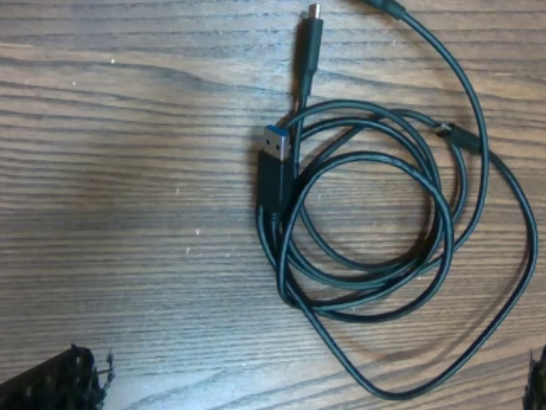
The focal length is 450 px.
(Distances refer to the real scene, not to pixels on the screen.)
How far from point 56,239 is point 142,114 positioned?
0.236 feet

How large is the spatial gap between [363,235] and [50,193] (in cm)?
15.6

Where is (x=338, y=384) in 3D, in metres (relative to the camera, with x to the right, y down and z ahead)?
(0.039, 0.107, 0.264)

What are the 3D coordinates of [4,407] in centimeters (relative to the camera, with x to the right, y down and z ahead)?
(-4.1, 3.1, 7.3)

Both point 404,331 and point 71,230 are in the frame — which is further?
point 404,331

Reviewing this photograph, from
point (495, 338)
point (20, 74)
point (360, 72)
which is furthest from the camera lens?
point (495, 338)

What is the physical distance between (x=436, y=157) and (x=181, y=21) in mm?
147

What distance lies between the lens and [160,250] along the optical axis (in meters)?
0.23

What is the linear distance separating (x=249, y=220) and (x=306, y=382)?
104mm

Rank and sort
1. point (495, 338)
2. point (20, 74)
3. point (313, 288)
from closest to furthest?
point (20, 74)
point (313, 288)
point (495, 338)

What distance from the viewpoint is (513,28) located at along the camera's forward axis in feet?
0.77

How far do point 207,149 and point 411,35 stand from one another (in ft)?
0.39

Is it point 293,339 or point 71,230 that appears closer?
point 71,230

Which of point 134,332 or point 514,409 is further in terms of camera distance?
point 514,409

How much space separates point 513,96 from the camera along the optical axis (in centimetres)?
24.3

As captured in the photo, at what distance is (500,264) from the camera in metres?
0.26

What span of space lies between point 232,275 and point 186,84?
0.10 meters

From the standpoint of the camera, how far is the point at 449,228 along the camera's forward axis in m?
0.23

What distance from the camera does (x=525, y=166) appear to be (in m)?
0.25

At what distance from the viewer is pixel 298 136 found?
22.3 cm

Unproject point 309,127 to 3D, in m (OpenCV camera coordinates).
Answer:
(0.019, -0.039, 0.230)

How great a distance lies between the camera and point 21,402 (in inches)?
2.99

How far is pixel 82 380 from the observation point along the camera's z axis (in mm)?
93
